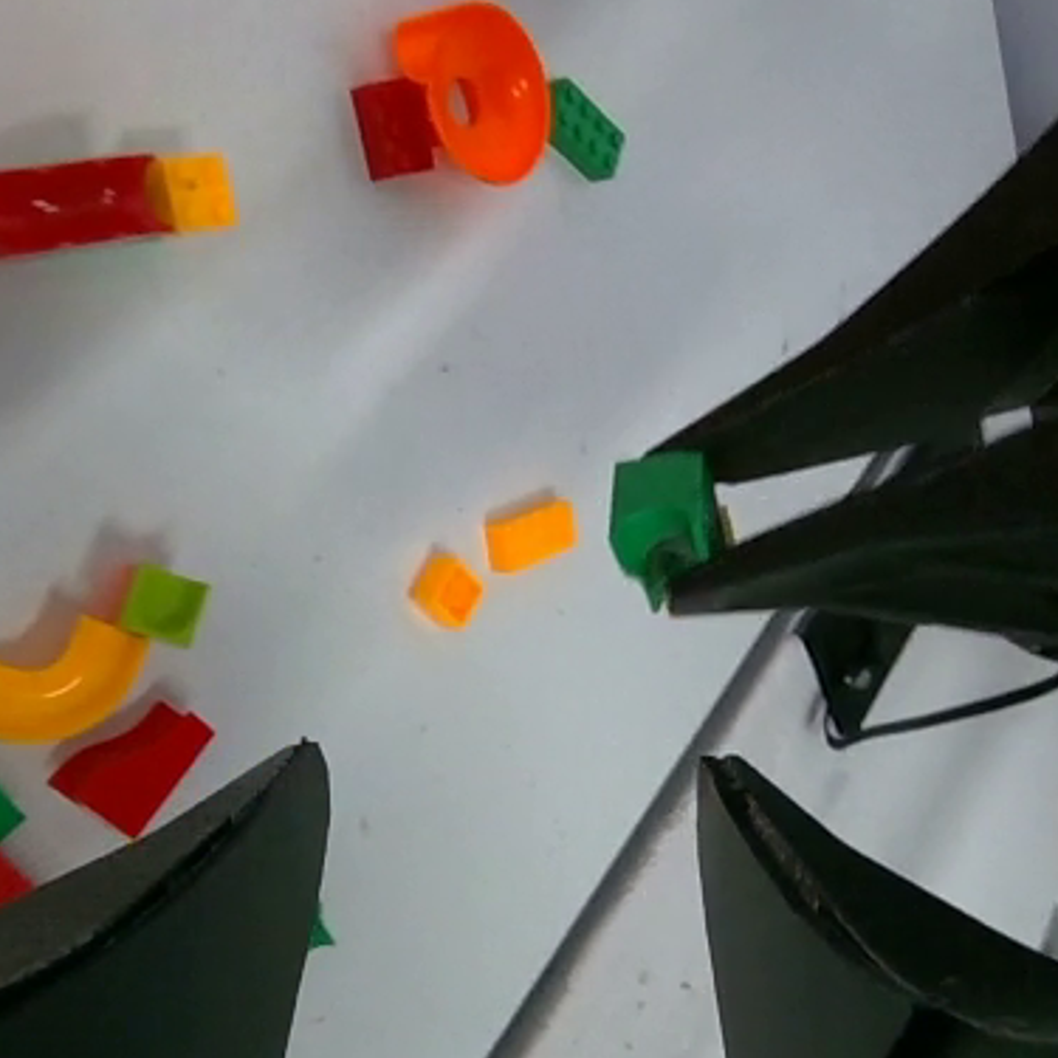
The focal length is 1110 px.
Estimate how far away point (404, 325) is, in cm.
31.5
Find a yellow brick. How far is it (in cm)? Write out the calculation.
Pixel: (190, 187)
Endpoints: (153, 197), (229, 189)
Apparent size = √((229 - 153)² + (197 - 189)²) = 76 px
Real size ≈ 1.7 cm
Distance from the camera = focal length × real size / apparent size = 1110 × 1.7 / 76 = 24.8 cm
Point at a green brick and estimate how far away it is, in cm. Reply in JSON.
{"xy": [585, 136], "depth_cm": 34.4}
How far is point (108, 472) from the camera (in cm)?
25.6
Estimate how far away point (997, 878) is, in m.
0.766
